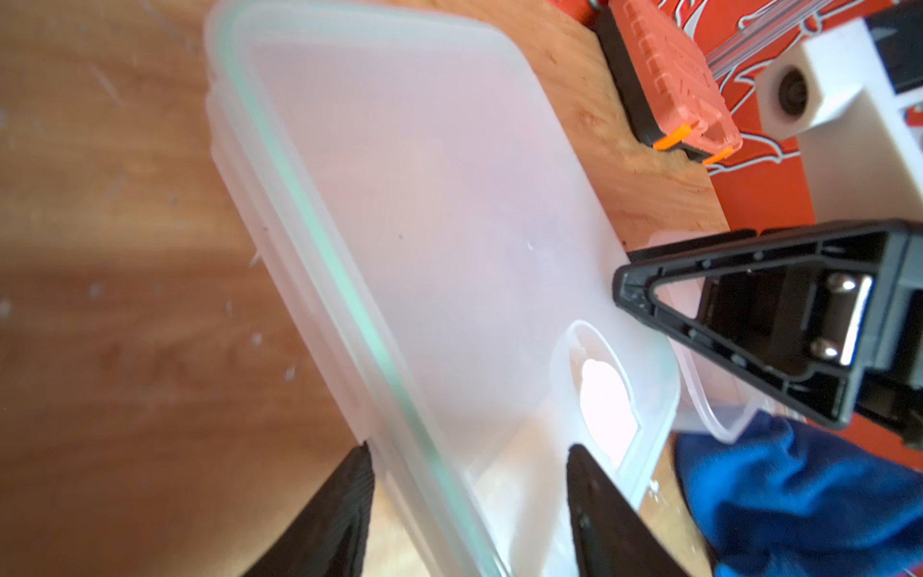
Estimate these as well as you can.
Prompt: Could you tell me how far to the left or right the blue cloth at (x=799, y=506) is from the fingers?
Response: right by 233 millimetres

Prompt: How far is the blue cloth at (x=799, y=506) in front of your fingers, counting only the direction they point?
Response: 72 millimetres

